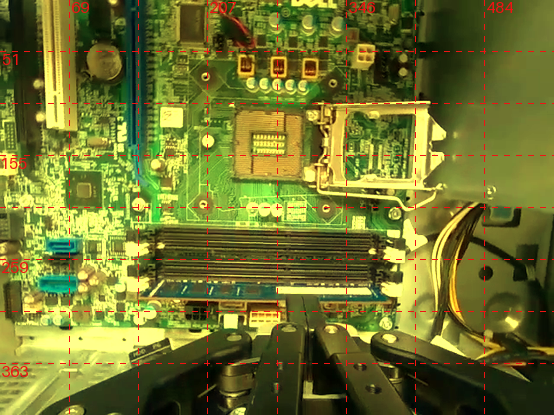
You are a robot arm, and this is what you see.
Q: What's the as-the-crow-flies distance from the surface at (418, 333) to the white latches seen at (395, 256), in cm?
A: 7.4
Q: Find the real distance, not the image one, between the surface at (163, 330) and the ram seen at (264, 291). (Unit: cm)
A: 7.9
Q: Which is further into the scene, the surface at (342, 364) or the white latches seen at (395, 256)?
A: white latches seen at (395, 256)
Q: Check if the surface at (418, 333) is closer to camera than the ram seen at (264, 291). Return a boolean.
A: False
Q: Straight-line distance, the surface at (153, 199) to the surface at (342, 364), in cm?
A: 15.4
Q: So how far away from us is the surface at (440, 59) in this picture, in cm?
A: 19.4
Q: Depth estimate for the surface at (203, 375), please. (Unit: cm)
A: 9.8
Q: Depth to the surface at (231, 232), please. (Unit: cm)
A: 20.4
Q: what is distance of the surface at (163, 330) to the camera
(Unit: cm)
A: 22.1
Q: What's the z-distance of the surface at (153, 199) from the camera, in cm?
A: 20.5
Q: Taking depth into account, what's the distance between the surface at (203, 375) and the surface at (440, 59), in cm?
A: 20.1
